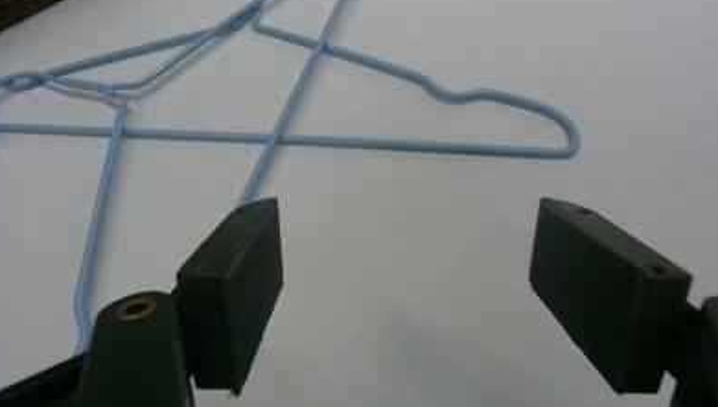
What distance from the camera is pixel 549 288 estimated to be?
92 millimetres

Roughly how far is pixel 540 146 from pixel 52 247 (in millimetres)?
242

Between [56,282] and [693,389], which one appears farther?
[56,282]

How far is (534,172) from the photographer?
0.611 ft

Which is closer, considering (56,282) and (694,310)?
(694,310)

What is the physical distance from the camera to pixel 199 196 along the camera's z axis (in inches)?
7.91

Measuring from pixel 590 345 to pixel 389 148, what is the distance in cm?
14.1

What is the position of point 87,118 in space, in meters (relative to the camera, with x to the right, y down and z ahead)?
(-0.162, -0.051, 0.242)

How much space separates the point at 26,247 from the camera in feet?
0.643

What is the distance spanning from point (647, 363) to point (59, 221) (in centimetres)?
24.2

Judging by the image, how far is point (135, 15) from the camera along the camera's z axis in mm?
299

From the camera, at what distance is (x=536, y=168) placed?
0.613 feet

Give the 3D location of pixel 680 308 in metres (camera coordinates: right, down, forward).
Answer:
(0.054, 0.018, 0.065)

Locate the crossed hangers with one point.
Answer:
(284, 140)

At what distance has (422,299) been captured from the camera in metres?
0.159

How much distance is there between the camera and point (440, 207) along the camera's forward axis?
18.2 centimetres

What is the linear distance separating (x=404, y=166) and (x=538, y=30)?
0.433 ft

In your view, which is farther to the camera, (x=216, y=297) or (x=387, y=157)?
(x=387, y=157)
